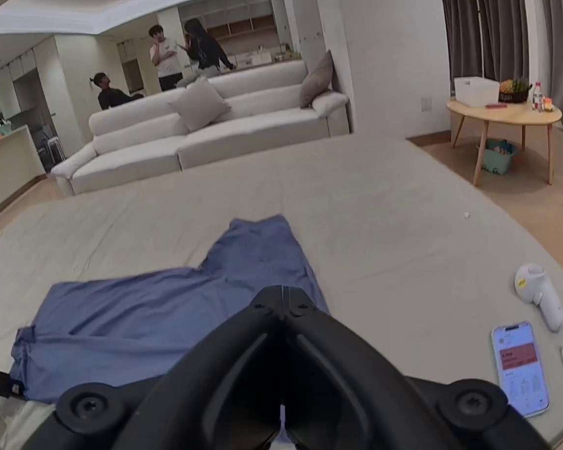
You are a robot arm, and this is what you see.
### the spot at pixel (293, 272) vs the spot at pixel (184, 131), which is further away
The spot at pixel (184, 131)

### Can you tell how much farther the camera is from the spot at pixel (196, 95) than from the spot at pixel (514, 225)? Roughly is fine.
168 cm

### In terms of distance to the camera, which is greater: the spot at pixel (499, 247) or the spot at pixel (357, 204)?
The spot at pixel (357, 204)

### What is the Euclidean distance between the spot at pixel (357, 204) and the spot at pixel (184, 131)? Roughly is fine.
211 cm

